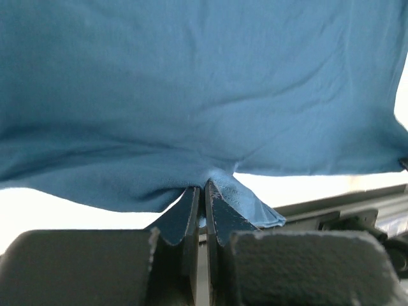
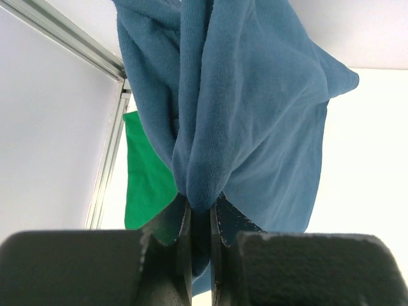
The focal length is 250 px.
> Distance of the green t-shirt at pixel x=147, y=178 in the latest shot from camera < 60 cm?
yes
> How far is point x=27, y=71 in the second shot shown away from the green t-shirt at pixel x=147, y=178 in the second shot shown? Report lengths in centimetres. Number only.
23.9
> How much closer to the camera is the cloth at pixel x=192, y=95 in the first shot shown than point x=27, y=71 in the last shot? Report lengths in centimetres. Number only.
8.2
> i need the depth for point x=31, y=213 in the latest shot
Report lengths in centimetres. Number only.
40.4
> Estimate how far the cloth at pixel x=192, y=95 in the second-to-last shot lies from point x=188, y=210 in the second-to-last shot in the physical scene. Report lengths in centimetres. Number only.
20.2
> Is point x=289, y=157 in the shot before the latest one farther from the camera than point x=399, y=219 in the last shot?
yes
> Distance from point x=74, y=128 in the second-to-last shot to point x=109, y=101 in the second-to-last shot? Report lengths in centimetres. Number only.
4.2
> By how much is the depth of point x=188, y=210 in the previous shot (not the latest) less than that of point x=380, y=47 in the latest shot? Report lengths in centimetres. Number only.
18.9
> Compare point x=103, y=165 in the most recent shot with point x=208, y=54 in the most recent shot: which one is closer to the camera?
point x=208, y=54 in the most recent shot
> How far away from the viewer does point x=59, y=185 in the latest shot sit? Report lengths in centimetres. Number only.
44.3
